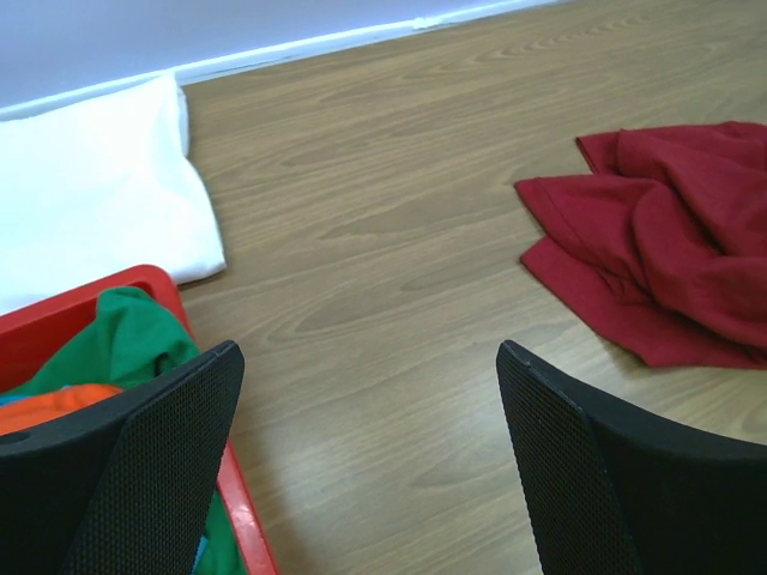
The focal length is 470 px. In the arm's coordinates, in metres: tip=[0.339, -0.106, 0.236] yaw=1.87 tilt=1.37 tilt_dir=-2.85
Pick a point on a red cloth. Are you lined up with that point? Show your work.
Red cloth: at (653, 248)
Going straight down, the gripper lands at: (363, 461)
Error right in the image: about 0.234 m
Error up in the image: about 0.159 m
Image right, in the arm's axes = (cos(yaw), sin(yaw)) = (cos(1.87), sin(1.87)) = (-0.295, 0.956)
Image up, in the arm's axes = (-sin(yaw), cos(yaw)) = (-0.956, -0.295)
Move = error right * image right + error up * image up = 0.234 * (-0.295, 0.956) + 0.159 * (-0.956, -0.295) = (-0.221, 0.177) m
Target = tip + move = (0.339, -0.106) + (-0.221, 0.177) = (0.118, 0.071) m
Distance to move = sqrt((-0.221)^2 + 0.177^2) = 0.283 m
Lined up (within 0.02 m)? 0.283 >= 0.02, so no
